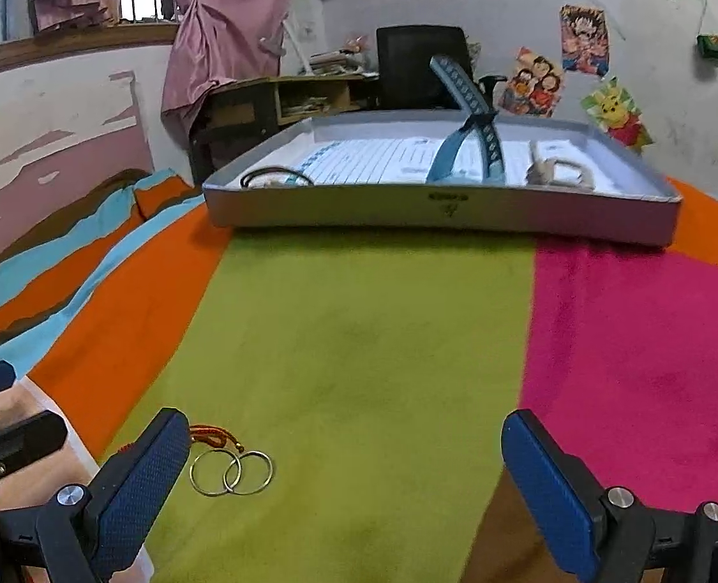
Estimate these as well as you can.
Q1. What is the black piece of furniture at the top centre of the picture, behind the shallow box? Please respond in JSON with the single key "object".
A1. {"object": "chair"}

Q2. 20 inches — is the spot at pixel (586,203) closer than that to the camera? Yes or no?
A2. yes

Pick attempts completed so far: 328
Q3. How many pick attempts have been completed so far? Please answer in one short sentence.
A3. A total of 328 pick attempts have been completed so far.

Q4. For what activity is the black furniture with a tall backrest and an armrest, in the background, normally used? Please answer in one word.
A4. Sitting

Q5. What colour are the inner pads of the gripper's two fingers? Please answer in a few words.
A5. Dark blue

